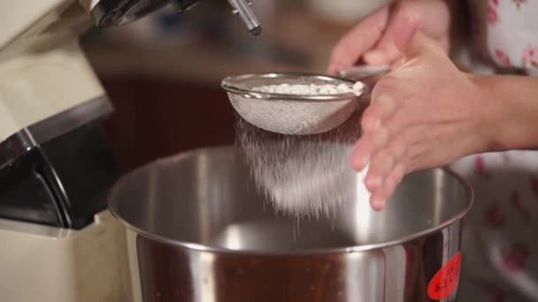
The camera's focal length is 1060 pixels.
Question: I need the length of the sieve metal rim at 286,97. Use mm. Return JSON.
Answer: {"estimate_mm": 118}

Question: I need the length of the bowl rim at 277,253. Use mm. Return JSON.
Answer: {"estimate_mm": 251}

Question: Which one is less deep in the scene, the fine mesh sieve at 291,105 or the bowl rim at 277,253? Return JSON.
Answer: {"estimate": "bowl rim"}

Question: distance the sieve metal rim at 286,97 and the fine mesh sieve at 291,105
Use mm. Return JSON.
Answer: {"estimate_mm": 13}

